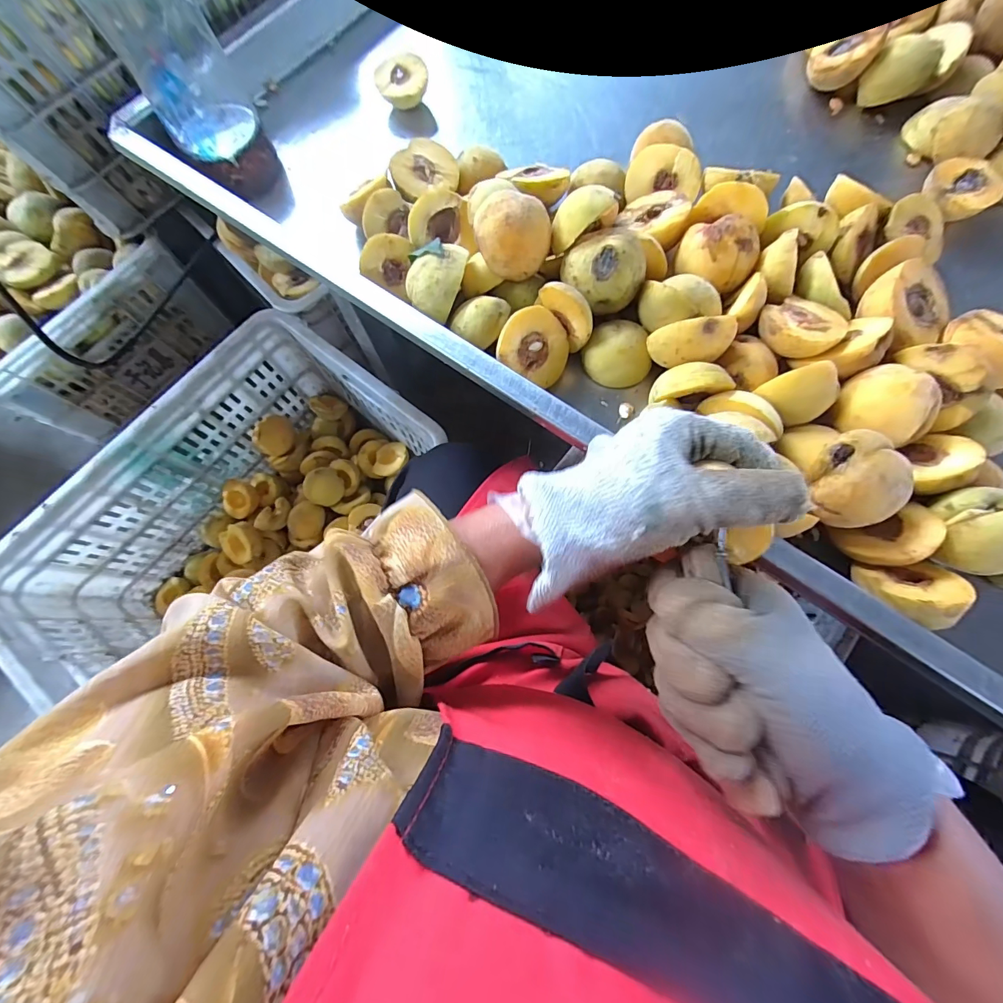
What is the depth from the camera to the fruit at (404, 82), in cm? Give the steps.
Edge pixels: (401, 53), (401, 111)
Actual span across the view ≈ 6.9 cm
Apparent span = 111 - 53 = 58 px
Focal length ≈ 420 px
Distance = focal length · actual span / apparent span = 420 · 6.9 / 58 = 50.0 cm
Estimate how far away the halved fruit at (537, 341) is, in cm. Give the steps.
Edge pixels: (504, 324), (567, 363)
Actual span across the view ≈ 6.8 cm
Apparent span = √((567 - 504)² + (363 - 324)²) = 74 px
Distance = focal length · actual span / apparent span = 420 · 6.8 / 74 = 38.6 cm
